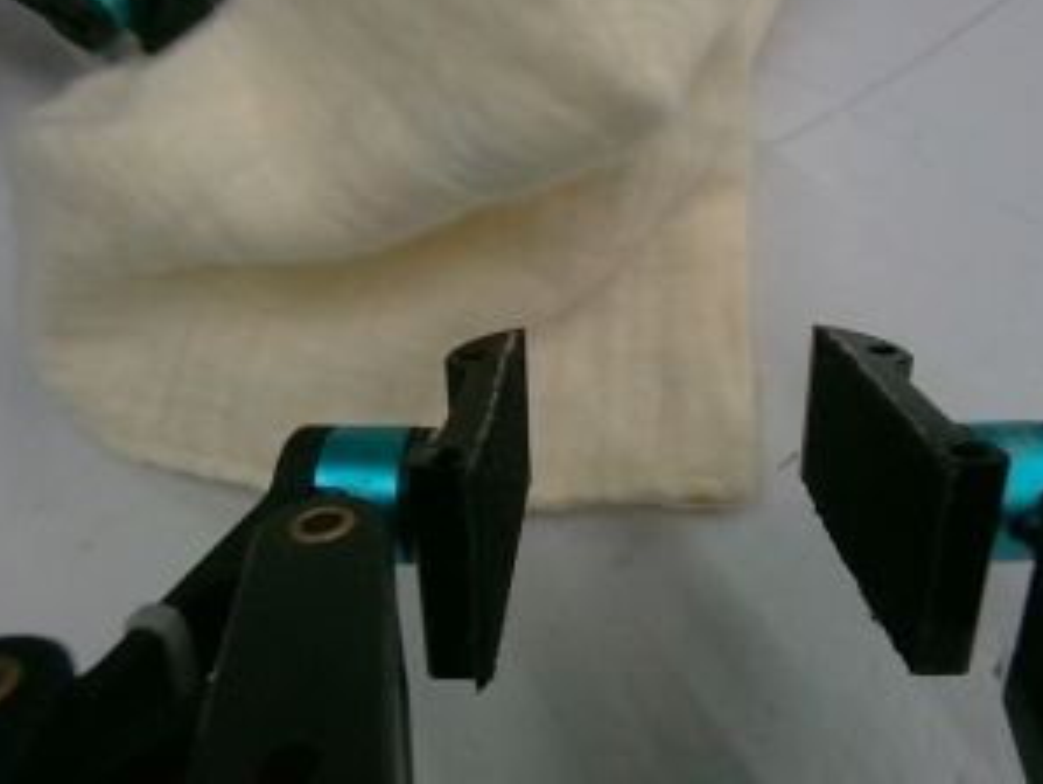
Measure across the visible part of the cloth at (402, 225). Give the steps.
Real size ≈ 13.0 cm
Opposite edges: (19, 225), (743, 225)
Size in pixels = 743 - 19 = 724 px
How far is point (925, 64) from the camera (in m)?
0.181
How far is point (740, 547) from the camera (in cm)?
11.9
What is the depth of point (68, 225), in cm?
11.9
